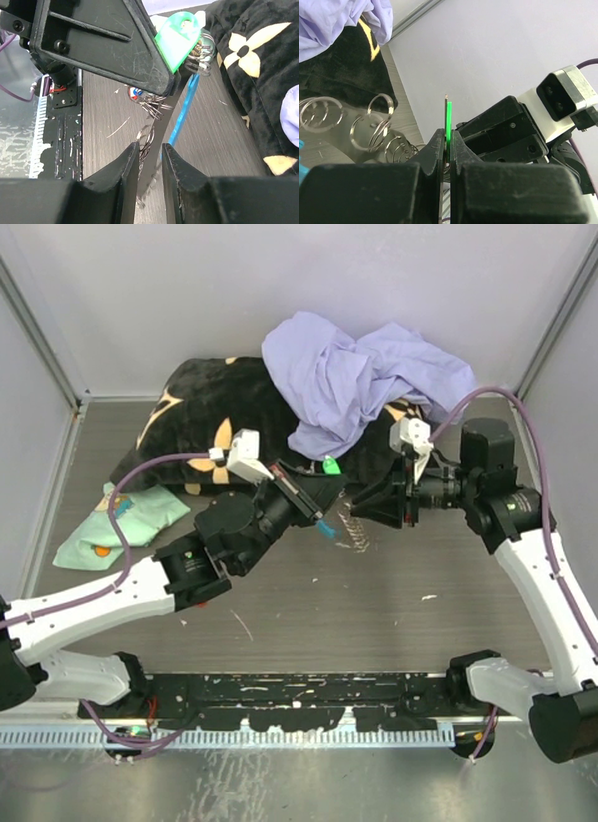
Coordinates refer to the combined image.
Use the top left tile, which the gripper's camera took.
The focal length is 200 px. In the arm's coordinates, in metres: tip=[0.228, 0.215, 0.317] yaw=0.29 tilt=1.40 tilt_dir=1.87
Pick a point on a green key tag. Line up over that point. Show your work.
Green key tag: at (178, 36)
Spot straight below the gripper: (159, 205)
Offset right in the picture ≈ 0.019 m
Offset up in the picture ≈ 0.034 m
Picture right, in the arm's axes = (cos(yaw), sin(yaw)) = (cos(0.29), sin(0.29)) = (0.958, 0.286)
Picture up, in the arm's axes = (-sin(yaw), cos(yaw)) = (-0.286, 0.958)
Move = offset right × picture right + offset up × picture up = 0.019 × (0.958, 0.286) + 0.034 × (-0.286, 0.958) = (0.008, 0.038) m
Target = tip + move = (0.228, 0.215) + (0.008, 0.038) = (0.236, 0.253) m
Length of the move = √(0.008² + 0.038²) = 0.039 m
Already lined up (within 0.02 m)? 0.039 ≥ 0.02, so no
